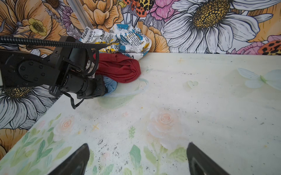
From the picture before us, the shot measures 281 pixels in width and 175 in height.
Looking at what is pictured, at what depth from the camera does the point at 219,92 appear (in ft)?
1.01

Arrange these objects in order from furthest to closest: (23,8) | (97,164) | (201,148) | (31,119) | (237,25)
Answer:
1. (31,119)
2. (23,8)
3. (237,25)
4. (97,164)
5. (201,148)

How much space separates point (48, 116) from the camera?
0.45 meters

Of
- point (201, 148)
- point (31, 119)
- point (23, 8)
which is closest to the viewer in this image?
point (201, 148)

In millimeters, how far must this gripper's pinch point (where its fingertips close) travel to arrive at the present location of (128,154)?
211

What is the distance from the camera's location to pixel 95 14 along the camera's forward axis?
1.804 ft

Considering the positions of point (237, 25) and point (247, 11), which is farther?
point (237, 25)

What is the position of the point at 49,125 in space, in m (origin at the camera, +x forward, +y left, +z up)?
(0.420, 0.379, -0.132)

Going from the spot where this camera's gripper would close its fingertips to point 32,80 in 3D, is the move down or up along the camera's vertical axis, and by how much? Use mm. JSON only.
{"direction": "up", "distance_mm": 71}

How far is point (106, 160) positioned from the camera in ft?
0.92

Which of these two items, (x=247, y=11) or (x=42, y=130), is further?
(x=42, y=130)

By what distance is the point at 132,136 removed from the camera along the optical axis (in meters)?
0.30

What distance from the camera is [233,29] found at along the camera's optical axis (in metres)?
0.35

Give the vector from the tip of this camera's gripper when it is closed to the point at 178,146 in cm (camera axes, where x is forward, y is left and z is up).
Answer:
(15.7, -10.6, -8.1)

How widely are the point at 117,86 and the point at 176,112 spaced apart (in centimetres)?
26.6

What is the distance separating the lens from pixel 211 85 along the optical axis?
327mm

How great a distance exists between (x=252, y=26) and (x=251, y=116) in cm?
28.3

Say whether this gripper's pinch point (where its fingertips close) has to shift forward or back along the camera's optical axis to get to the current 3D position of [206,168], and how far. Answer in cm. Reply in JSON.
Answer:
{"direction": "back", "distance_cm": 2.8}

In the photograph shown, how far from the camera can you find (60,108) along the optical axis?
459mm

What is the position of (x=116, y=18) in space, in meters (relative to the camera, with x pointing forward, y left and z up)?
(0.512, 0.111, 0.364)

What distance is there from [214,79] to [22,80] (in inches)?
19.45

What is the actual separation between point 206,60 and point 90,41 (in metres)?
0.50

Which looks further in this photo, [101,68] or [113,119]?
[101,68]

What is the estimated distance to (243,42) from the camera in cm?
36.3

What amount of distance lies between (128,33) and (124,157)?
466 millimetres

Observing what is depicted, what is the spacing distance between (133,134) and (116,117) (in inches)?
3.37

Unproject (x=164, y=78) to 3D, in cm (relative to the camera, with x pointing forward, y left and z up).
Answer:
(40.0, -10.7, 5.3)
